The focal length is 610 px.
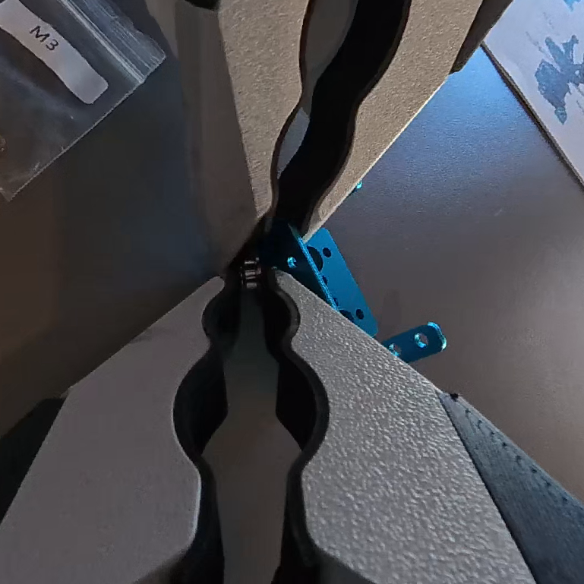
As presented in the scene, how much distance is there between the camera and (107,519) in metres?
0.07

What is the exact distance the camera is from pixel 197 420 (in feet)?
0.33

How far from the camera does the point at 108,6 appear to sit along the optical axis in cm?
16.8

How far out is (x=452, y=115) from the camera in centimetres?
25.8

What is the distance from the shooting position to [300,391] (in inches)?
3.96

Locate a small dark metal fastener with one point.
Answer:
(250, 267)

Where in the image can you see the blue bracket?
(329, 275)

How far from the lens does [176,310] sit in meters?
0.12
